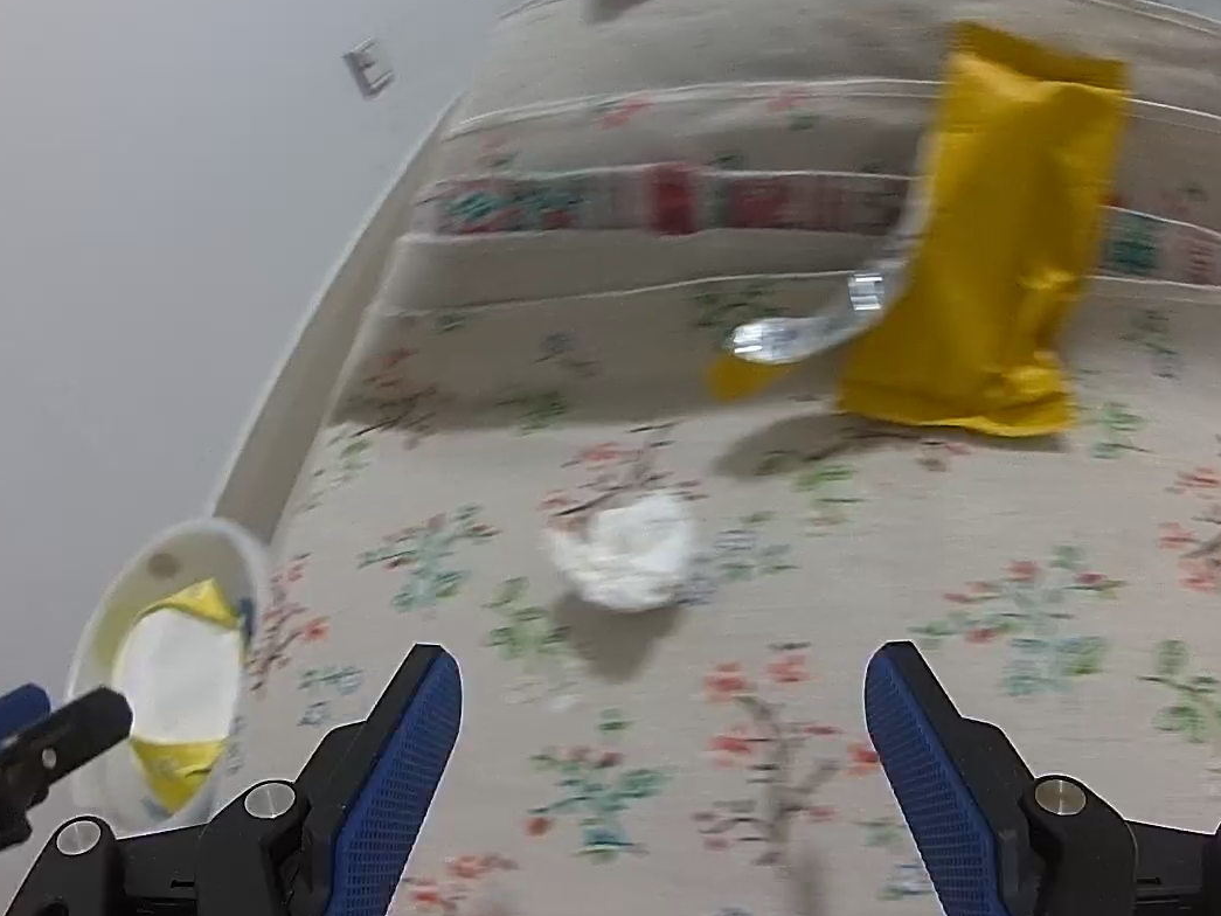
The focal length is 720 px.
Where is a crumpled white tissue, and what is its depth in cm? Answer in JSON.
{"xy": [628, 552], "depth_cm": 20.6}
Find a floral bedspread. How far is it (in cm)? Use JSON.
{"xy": [1185, 643], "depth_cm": 15.2}
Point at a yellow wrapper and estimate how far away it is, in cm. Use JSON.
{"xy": [992, 244], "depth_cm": 18.5}
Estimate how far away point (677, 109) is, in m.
0.20
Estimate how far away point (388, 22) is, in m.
1.01
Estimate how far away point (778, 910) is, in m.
0.15
